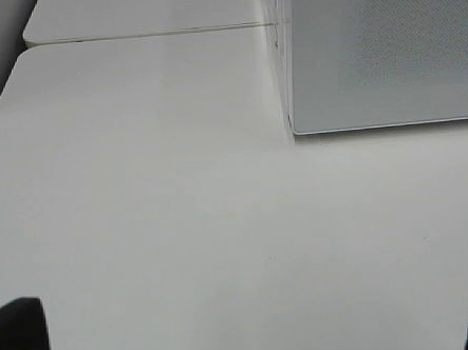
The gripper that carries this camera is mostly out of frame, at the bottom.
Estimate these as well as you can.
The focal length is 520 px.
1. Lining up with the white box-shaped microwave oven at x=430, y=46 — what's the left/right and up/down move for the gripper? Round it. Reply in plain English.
In the wrist camera view, aligning the jaws with the white box-shaped microwave oven at x=430, y=46 takes a move of 0.15 meters right and 0.04 meters up.
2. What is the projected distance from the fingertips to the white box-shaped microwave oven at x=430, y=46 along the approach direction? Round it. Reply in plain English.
The along-axis distance from the fingertips to the white box-shaped microwave oven at x=430, y=46 works out to 0.35 meters.
